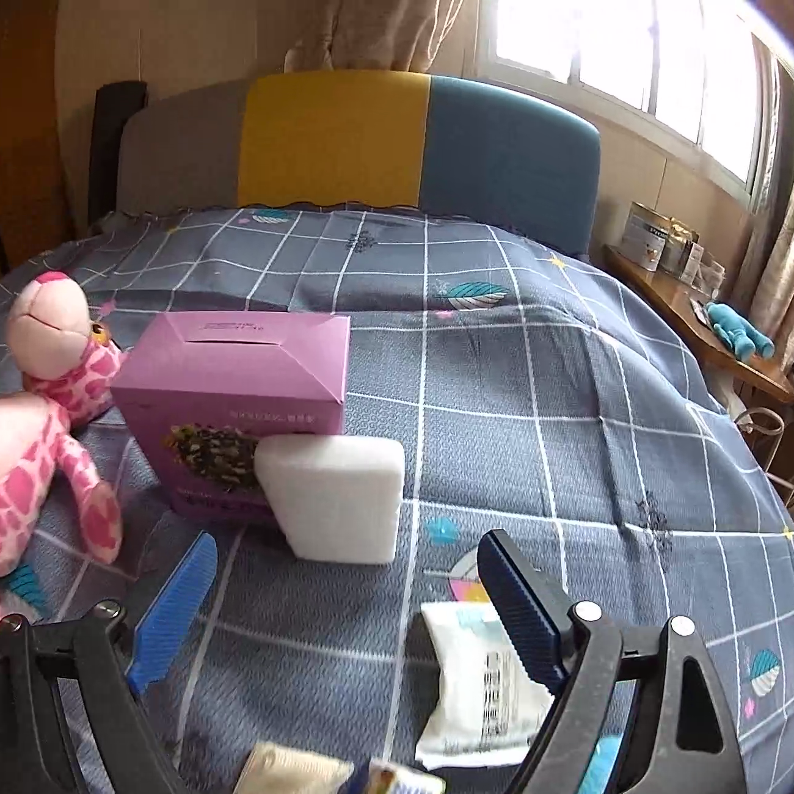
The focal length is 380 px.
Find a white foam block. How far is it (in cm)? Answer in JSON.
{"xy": [333, 497], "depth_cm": 15.1}
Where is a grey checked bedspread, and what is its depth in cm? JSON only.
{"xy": [537, 396], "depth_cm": 31.5}
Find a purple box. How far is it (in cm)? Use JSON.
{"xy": [232, 403], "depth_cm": 14.1}
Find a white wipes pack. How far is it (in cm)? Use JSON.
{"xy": [476, 691], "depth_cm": 14.5}
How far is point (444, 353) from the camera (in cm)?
36.0
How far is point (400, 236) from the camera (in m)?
0.524
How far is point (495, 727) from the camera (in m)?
0.133
